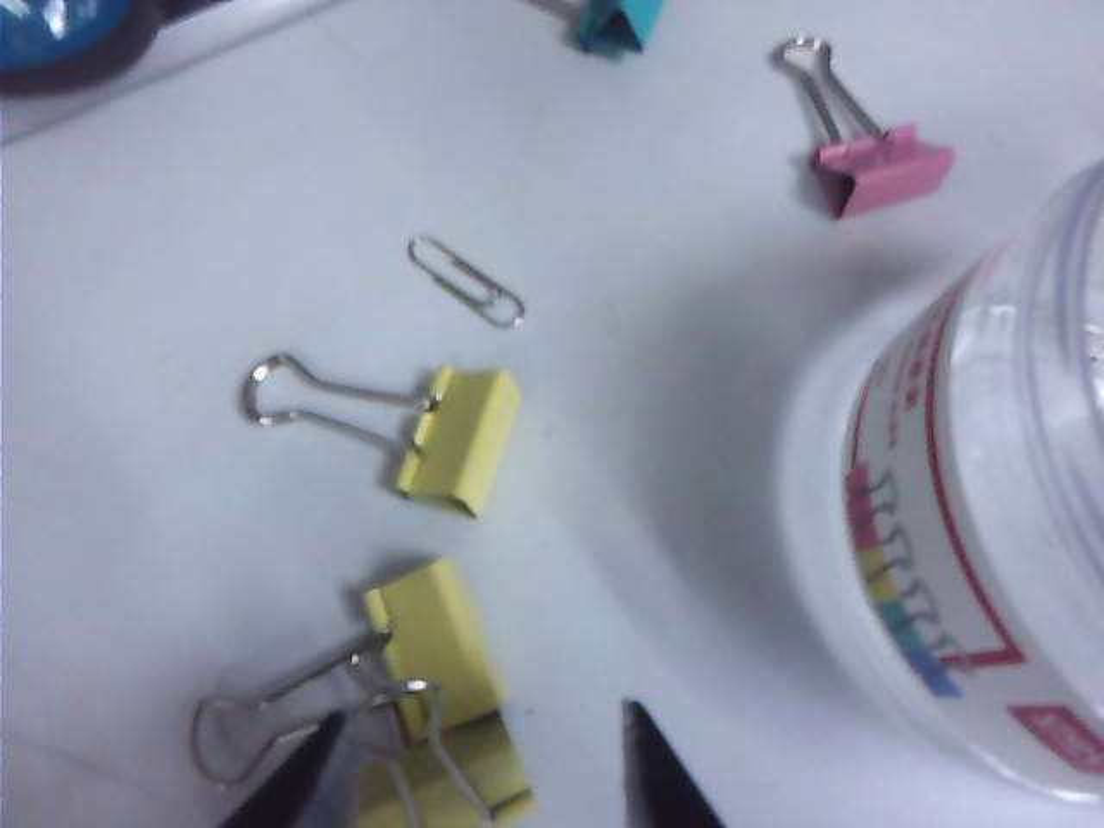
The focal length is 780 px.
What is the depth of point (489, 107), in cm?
17.6
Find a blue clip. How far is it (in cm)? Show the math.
Pixel: (630, 33)
Endpoints: (578, 27), (652, 27)
Size in pixels = 652 - 578 = 74 px
Actual size ≈ 1.7 cm
Distance = focal length × actual size / size in pixels = 780 × 1.7 / 74 = 17.9 cm
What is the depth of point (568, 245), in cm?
16.5
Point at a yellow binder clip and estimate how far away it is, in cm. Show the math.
Pixel: (470, 406)
Endpoints: (252, 368), (504, 448)
Size in pixels = √((504 - 252)² + (448 - 368)²) = 264 px
Actual size ≈ 5.1 cm
Distance = focal length × actual size / size in pixels = 780 × 5.1 / 264 = 15.1 cm
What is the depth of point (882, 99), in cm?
18.8
